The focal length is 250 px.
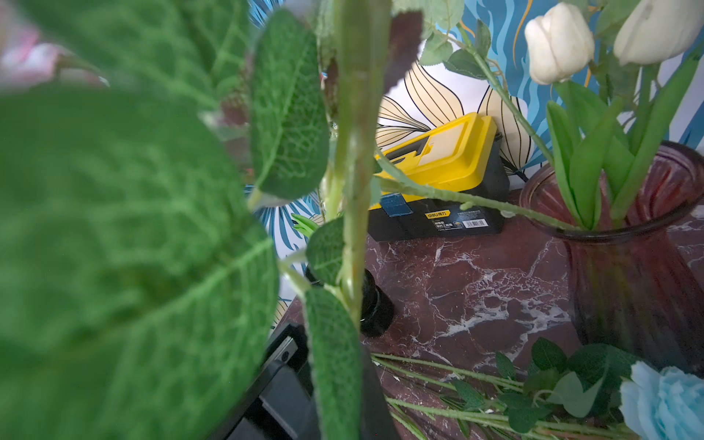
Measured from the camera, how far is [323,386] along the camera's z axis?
65 mm

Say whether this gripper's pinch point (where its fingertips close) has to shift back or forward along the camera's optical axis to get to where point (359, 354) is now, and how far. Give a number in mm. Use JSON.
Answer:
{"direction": "back", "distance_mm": 21}

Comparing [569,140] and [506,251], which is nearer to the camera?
[569,140]

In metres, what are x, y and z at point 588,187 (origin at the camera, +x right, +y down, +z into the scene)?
(0.189, -0.021, 0.192)

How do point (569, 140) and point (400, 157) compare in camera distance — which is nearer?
point (569, 140)

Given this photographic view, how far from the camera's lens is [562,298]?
1.130 ft

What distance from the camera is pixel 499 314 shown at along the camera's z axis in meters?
0.38

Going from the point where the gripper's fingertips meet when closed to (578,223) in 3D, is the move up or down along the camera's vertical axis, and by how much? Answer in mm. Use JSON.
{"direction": "up", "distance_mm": 45}

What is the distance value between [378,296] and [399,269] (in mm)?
116

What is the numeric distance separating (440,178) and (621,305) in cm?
27.1

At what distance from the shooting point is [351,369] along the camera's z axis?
7.1 cm

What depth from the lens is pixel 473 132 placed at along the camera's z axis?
44.0 cm

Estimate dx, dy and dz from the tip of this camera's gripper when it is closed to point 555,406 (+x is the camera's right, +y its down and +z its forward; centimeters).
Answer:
(18.1, 10.3, 11.8)

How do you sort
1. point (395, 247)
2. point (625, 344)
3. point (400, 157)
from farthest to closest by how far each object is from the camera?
point (395, 247) → point (400, 157) → point (625, 344)

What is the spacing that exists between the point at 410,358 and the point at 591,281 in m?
0.28

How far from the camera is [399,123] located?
610 mm

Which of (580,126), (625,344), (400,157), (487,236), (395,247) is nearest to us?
(580,126)

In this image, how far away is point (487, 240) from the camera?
1.593 ft

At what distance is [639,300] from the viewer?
0.666ft

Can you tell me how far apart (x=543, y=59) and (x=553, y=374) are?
0.858 ft

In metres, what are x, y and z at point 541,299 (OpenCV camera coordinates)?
(0.285, 0.113, 0.359)

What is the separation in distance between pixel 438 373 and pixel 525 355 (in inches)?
4.85

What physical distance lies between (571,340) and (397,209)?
330 millimetres

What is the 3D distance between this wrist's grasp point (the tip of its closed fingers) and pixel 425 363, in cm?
36.4

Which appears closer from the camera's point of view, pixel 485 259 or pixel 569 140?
pixel 569 140

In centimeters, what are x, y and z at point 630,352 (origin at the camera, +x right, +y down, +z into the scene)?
(26.6, 11.9, 23.1)

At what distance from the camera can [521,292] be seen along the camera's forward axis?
38.3cm
